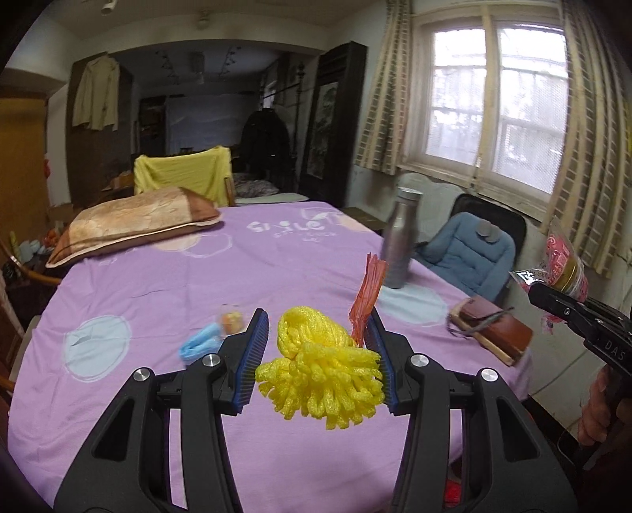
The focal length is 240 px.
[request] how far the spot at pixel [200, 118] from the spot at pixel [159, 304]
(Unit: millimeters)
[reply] distance from the spot at pixel [200, 118] to the spot at pixel [159, 304] is roughly 5112 mm
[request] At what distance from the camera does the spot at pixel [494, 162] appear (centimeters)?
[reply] The z-distance from the camera to the spot at pixel [494, 162] is 96.9 cm.
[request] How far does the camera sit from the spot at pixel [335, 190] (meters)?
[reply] Seen from the camera, the spot at pixel [335, 190] lies at a depth of 2.039 m.
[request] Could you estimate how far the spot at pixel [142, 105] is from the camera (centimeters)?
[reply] Looking through the camera, the spot at pixel [142, 105] is about 339.6 cm away.
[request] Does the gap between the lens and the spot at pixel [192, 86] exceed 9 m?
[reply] Nope.
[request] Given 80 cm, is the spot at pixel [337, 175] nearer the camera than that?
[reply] Nope.
